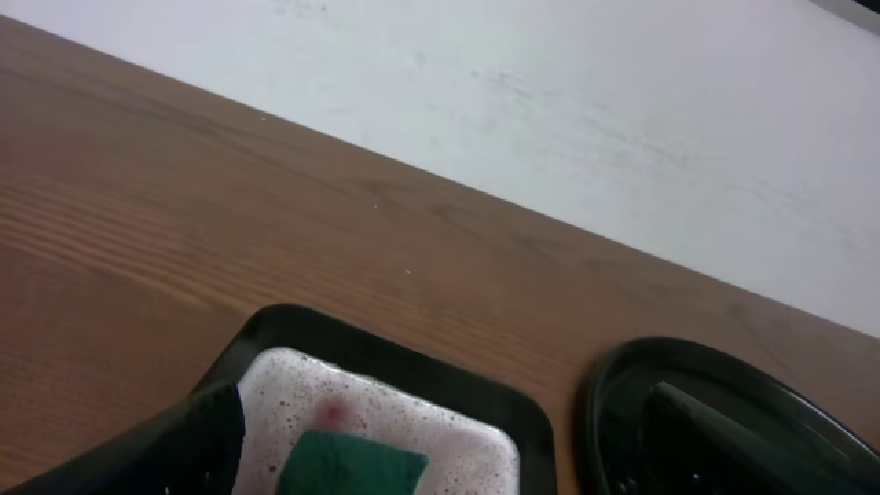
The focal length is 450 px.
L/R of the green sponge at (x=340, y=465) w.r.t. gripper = Left
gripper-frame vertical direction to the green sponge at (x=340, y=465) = Down
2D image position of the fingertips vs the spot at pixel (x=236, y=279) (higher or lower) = Lower
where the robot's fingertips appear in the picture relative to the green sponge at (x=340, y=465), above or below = Above
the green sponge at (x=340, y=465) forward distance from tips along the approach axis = 7 centimetres
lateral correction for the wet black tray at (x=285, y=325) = Left
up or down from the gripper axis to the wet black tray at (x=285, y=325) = Down
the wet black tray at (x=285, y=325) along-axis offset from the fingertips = 14 centimetres
